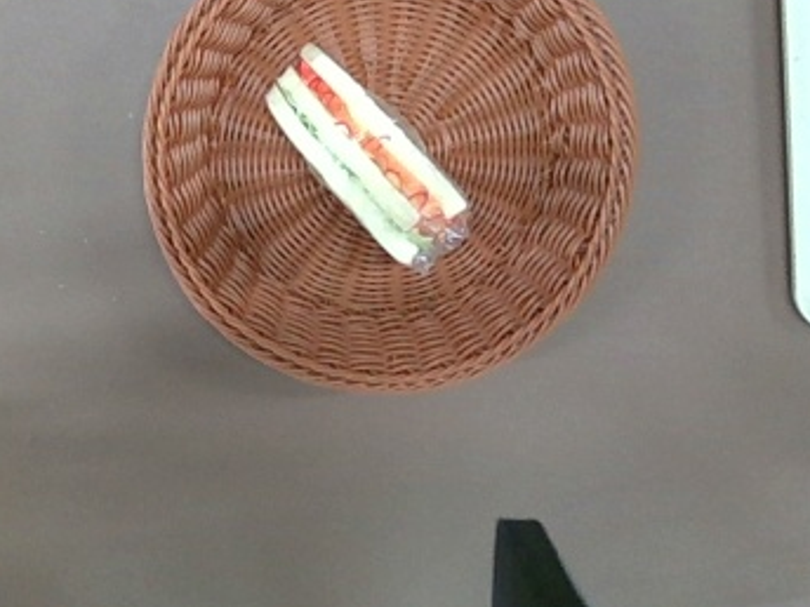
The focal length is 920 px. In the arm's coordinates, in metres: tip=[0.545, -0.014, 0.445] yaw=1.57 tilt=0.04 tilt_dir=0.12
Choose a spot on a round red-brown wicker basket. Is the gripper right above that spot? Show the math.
Round red-brown wicker basket: at (224, 276)
Going straight down, the gripper lands at: (274, 182)
Error right in the picture ≈ -0.032 m
Error up in the picture ≈ -0.056 m
Picture right, in the arm's axes = (cos(yaw), sin(yaw)) = (cos(1.57), sin(1.57)) = (0.001, 1.000)
Picture up, in the arm's axes = (-sin(yaw), cos(yaw)) = (-1.000, 0.001)
Move = error right × picture right + error up × picture up = -0.032 × (0.001, 1.000) + (-0.056) × (-1.000, 0.001) = (0.056, -0.032) m
Target = tip + move = (0.545, -0.014) + (0.056, -0.032) = (0.601, -0.046) m
Distance to move = √(0.056² + (-0.032)²) = 0.064 m
Lined up (within 0.02 m)? 0.064 ≥ 0.02, so no
